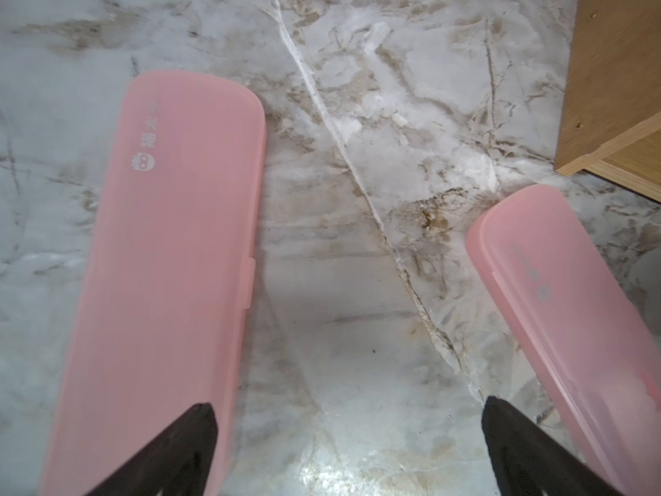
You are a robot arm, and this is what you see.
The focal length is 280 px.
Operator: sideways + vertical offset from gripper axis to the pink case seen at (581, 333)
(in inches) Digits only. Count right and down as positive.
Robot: (5.5, 1.0)
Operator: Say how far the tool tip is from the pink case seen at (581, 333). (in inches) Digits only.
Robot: 6.2
